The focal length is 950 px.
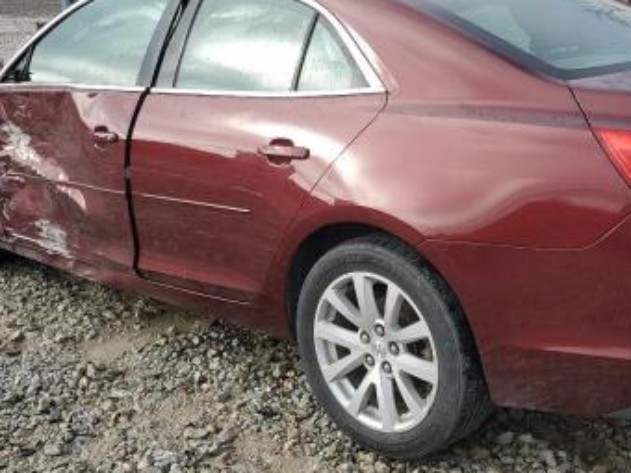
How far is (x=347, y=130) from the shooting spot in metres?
2.99

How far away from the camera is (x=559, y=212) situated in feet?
8.30

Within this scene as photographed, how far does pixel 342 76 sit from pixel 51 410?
1.66 meters

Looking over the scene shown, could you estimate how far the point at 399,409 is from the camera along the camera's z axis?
308cm

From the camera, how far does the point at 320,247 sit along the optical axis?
317cm

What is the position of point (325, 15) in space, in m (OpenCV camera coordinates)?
(0.04, -0.75, 3.24)

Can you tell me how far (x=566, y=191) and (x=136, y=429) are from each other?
1.80m

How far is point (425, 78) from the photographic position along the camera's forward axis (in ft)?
9.50

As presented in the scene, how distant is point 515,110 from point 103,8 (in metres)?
2.23

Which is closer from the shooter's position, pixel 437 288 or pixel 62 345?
pixel 437 288

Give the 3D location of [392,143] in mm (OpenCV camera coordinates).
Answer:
(234, -281, 2869)

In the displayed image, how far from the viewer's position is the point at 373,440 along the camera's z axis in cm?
310

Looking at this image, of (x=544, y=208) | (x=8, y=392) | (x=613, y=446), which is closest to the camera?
(x=544, y=208)

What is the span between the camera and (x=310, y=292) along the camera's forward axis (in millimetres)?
3158

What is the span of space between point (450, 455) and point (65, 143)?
207cm

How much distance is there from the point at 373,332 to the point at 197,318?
149cm

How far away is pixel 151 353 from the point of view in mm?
4045

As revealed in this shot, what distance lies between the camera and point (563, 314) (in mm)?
2581

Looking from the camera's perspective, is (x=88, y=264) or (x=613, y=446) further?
(x=88, y=264)

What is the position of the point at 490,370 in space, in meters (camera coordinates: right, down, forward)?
(0.51, 0.39, 2.77)

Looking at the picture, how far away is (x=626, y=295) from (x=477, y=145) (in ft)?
1.94

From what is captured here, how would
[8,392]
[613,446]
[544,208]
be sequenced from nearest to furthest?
[544,208] < [613,446] < [8,392]

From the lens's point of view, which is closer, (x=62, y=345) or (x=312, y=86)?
(x=312, y=86)
